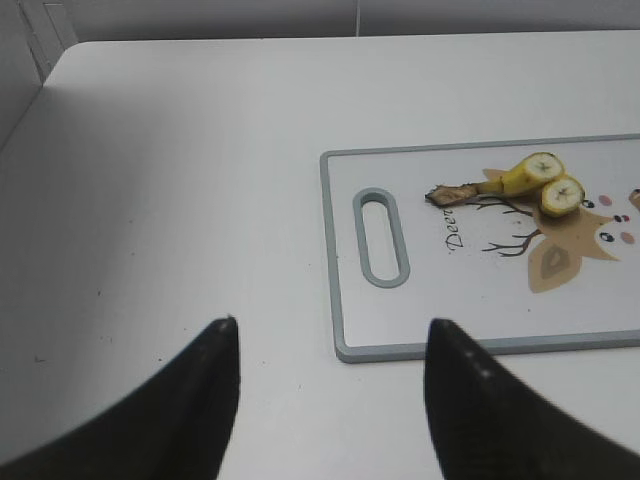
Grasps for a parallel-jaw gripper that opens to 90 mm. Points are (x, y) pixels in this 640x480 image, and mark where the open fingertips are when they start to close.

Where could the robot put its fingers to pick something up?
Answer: [[512, 163], [535, 233]]

